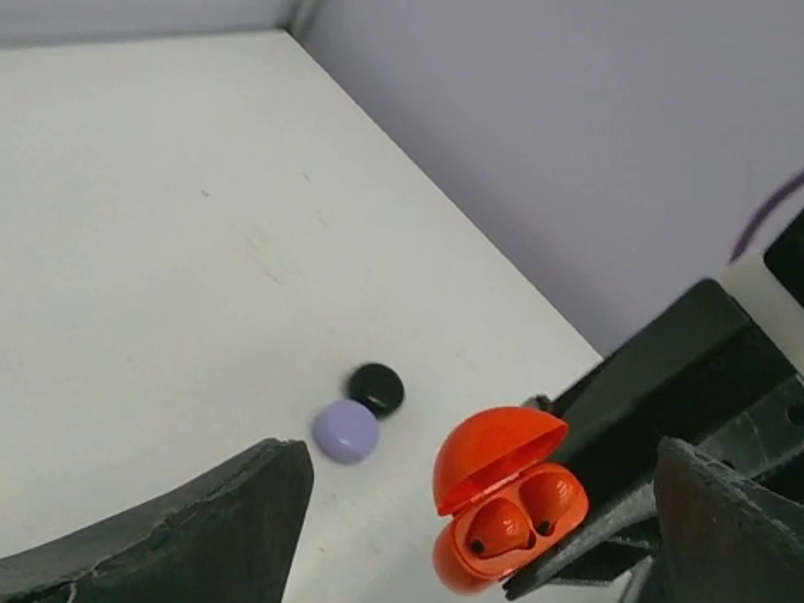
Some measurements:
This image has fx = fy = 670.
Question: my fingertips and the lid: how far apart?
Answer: Around 31 mm

